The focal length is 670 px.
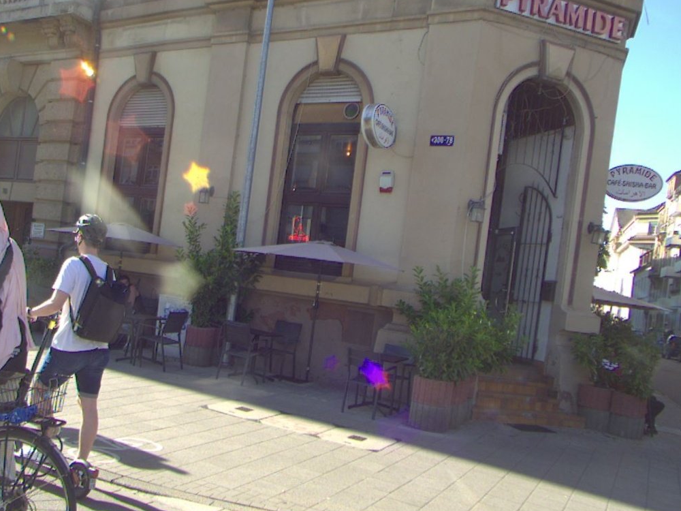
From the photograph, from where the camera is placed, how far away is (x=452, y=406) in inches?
333

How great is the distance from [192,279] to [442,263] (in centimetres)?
394

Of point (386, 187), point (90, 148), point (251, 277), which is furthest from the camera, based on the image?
point (90, 148)

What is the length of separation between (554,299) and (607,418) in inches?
72.9

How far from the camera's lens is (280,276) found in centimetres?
1121

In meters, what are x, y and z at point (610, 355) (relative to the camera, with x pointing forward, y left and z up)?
(10.68, -4.03, -1.46)

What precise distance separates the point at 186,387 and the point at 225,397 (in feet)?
2.34

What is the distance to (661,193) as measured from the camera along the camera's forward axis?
1225 cm

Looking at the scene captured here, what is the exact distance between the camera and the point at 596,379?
35.1 ft

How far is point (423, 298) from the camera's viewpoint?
973 centimetres

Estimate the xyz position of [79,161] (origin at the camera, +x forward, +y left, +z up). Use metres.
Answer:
(13.54, 5.43, 1.89)

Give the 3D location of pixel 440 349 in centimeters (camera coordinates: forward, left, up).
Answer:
(849, -122, -112)

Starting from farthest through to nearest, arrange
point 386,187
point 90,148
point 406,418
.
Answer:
point 90,148
point 386,187
point 406,418

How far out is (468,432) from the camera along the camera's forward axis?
8616 millimetres

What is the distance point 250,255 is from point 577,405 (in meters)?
5.57

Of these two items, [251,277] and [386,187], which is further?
[251,277]

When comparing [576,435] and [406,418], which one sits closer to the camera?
[406,418]

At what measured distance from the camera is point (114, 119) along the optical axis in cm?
1334

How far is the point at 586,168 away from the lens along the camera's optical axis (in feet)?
36.1

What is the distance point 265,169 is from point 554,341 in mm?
5394

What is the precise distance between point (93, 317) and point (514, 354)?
666cm

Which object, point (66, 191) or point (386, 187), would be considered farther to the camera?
point (66, 191)

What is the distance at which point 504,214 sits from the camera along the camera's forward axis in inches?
488
